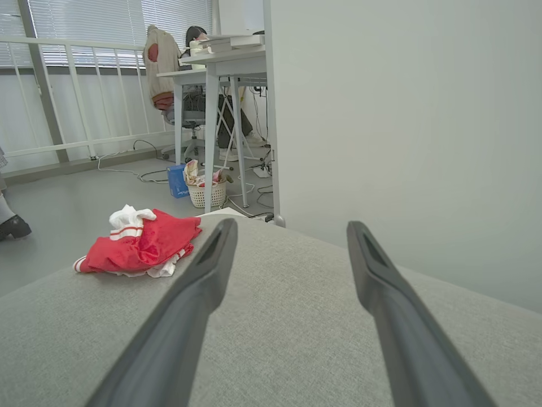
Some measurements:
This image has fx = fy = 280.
Check the photo: how much farther is pixel (x=196, y=204) than pixel (x=453, y=267) (inches)? Use a full sentence. Relative to pixel (x=453, y=267), pixel (x=196, y=204) is further back by 43.9 inches.
I'd like to know which is nearer the camera: pixel (x=128, y=243) or pixel (x=164, y=323). Use a full sentence. Of pixel (x=128, y=243) and pixel (x=164, y=323), the camera is closer to pixel (x=164, y=323).
depth check: pixel (x=471, y=20) vs pixel (x=127, y=143), which is farther
Use a full sentence. Checking pixel (x=471, y=20) against pixel (x=127, y=143), the farther from the camera turns out to be pixel (x=127, y=143).
